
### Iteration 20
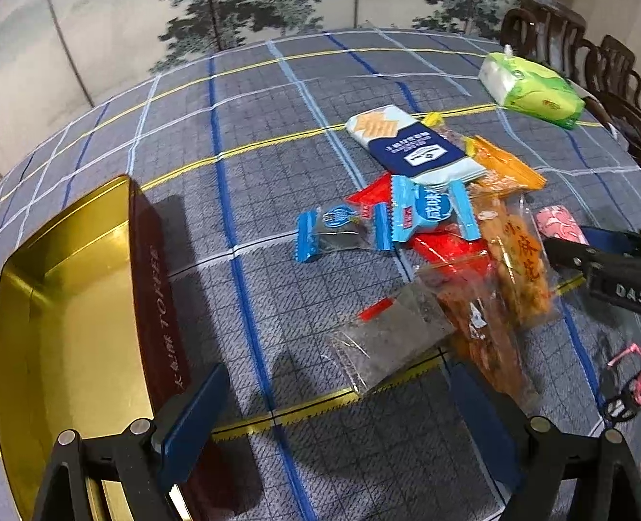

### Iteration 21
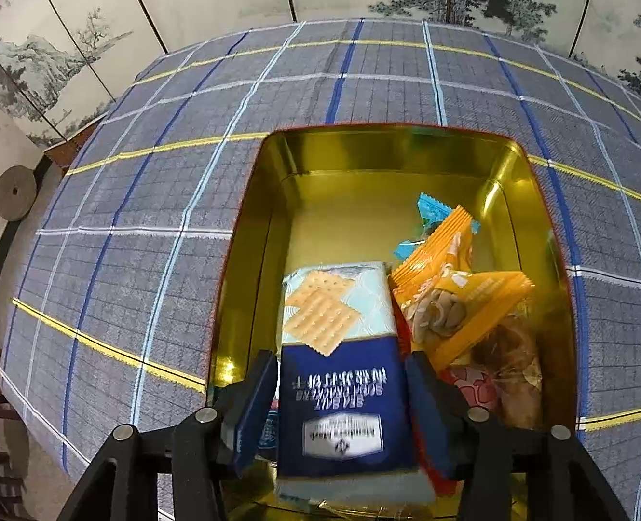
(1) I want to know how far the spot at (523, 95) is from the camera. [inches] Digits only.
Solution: 9.8
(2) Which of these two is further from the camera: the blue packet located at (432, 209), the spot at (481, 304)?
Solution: blue packet located at (432, 209)
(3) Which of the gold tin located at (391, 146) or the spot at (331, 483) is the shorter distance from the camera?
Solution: spot at (331, 483)
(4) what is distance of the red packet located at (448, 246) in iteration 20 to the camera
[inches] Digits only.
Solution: 7.1
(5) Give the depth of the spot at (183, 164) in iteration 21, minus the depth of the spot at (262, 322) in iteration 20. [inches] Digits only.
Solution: 3.8
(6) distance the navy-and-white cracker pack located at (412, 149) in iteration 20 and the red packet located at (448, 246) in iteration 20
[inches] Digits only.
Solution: 3.1
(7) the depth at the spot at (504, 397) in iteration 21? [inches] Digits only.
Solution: 4.4
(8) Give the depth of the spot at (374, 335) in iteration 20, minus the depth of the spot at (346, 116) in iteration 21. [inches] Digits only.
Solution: -4.6
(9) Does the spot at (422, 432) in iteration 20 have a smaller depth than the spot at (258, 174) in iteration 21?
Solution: Yes
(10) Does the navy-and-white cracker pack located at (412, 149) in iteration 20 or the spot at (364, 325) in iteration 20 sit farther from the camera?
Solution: navy-and-white cracker pack located at (412, 149) in iteration 20
